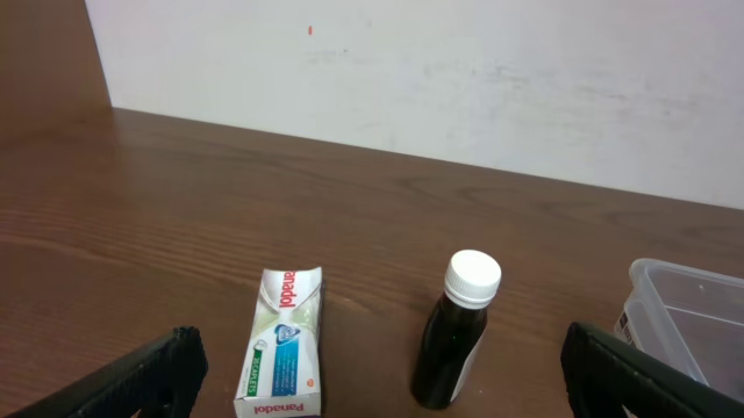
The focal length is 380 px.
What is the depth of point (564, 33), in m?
0.511
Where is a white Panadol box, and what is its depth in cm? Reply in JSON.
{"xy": [280, 377], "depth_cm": 23.2}
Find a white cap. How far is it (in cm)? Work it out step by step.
Pixel: (473, 271)
Endpoints: (463, 307), (481, 252)
Size in pixels = sqrt((481 - 463)^2 + (307 - 252)^2) = 58 px
Real size ≈ 3.5 cm
Depth = focal length * real size / size in pixels = 380 * 3.5 / 58 = 22.9 cm
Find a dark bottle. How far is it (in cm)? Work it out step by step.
Pixel: (456, 325)
Endpoints: (427, 320), (480, 339)
Size in pixels = sqrt((480 - 427)^2 + (339 - 320)^2) = 56 px
Real size ≈ 3.3 cm
Depth = focal length * real size / size in pixels = 380 * 3.3 / 56 = 22.4 cm
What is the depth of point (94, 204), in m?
0.423
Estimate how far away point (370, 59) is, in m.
0.576
